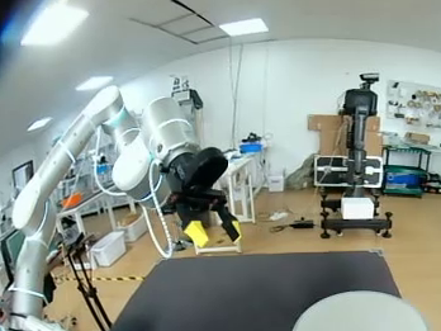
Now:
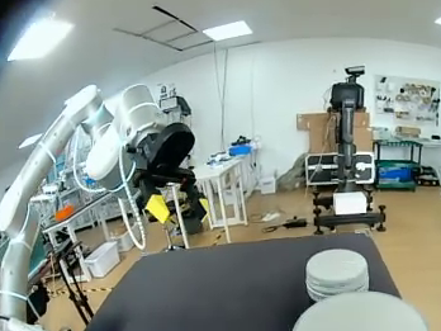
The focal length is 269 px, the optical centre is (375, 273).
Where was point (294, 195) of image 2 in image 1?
[302, 195]
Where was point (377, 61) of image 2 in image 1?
[390, 66]
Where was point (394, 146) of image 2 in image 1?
[403, 152]
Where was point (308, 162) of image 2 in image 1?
[317, 164]
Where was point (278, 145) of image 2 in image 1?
[287, 143]
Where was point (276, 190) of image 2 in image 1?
[284, 189]
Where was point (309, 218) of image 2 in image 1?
[317, 220]
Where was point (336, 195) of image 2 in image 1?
[344, 200]
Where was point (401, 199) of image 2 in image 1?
[407, 205]
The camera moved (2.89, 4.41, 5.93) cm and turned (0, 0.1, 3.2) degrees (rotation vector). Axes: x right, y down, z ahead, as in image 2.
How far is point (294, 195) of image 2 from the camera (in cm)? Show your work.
Same point in image 1: (302, 195)
Lens distortion: too large to triangulate
Depth by eye ≈ 340.8 cm
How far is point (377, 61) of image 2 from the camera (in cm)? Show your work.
Same point in image 1: (390, 66)
Lens distortion: too large to triangulate
Depth by eye ≈ 312.3 cm
